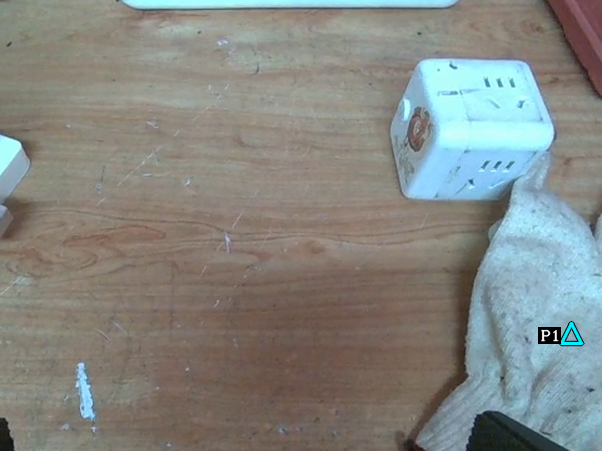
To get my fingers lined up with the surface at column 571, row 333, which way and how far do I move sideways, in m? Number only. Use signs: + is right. 0.155
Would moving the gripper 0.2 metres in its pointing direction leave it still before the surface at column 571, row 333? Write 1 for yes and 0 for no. 0
